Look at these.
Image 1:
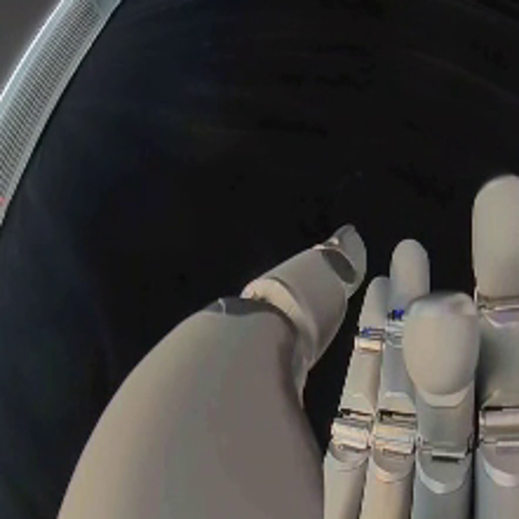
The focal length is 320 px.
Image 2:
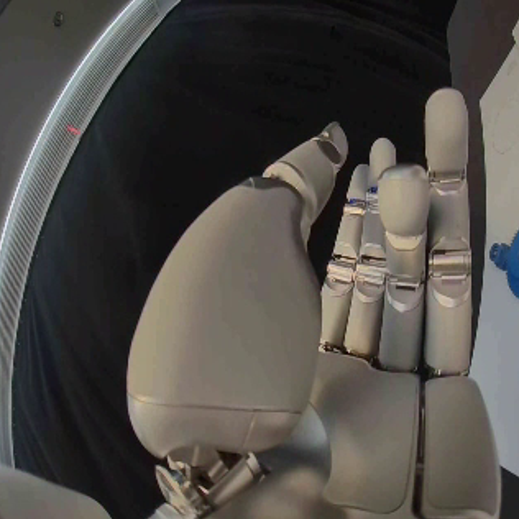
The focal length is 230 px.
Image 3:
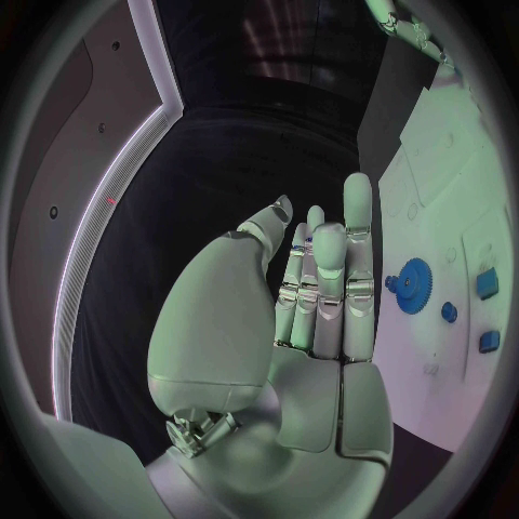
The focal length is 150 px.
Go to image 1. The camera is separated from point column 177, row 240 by 0.735 meters.
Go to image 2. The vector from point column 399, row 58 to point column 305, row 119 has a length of 0.445 meters.
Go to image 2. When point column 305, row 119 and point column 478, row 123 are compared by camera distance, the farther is point column 305, row 119.
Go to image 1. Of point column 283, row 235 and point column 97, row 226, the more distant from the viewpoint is point column 97, row 226.
